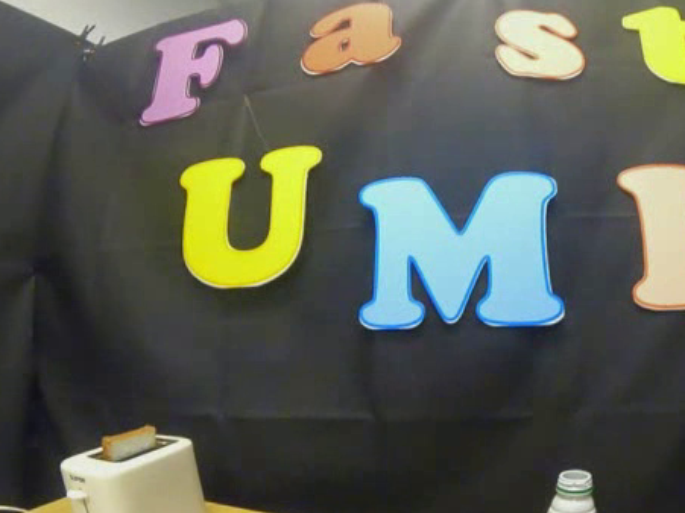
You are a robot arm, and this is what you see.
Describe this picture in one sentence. Colorful letter cutouts hang on a black cloth backdrop, with a white toaster holding a slice of bread and the top of a bottle visible below.
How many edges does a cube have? 12 edges
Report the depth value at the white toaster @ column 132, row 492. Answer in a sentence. Along the camera's viewing axis, the white toaster @ column 132, row 492 is 55.9cm out.
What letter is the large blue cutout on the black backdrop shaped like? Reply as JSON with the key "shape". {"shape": "letter M"}
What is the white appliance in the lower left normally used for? Toasting bread
